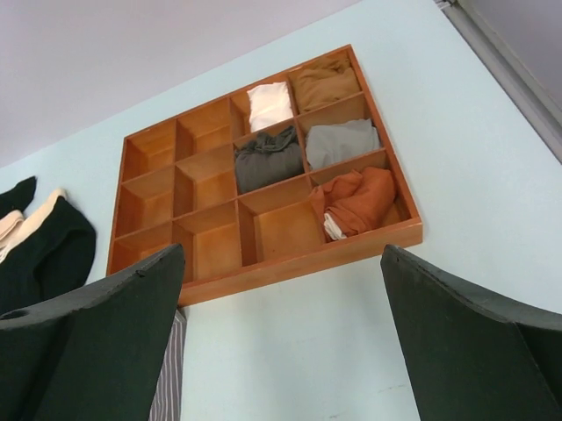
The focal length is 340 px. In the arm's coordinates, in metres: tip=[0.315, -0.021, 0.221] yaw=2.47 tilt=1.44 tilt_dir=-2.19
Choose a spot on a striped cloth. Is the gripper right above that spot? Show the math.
Striped cloth: pixel (167, 403)
Spot straight below the gripper: (363, 339)
Error right in the picture ≈ -0.205 m
Error up in the picture ≈ -0.049 m
Picture right, in the arm's axes = (cos(yaw), sin(yaw)) = (cos(2.47), sin(2.47)) = (-0.783, 0.622)
Picture up, in the arm's axes = (-sin(yaw), cos(yaw)) = (-0.622, -0.783)
Move = error right * picture right + error up * picture up = -0.205 * (-0.783, 0.622) + (-0.049) * (-0.622, -0.783) = (0.191, -0.089) m
New position = tip + move = (0.315, -0.021) + (0.191, -0.089) = (0.506, -0.110) m
Distance to move = sqrt(0.191^2 + (-0.089)^2) = 0.211 m
Lined up (within 0.02 m)? 0.211 >= 0.02, so no
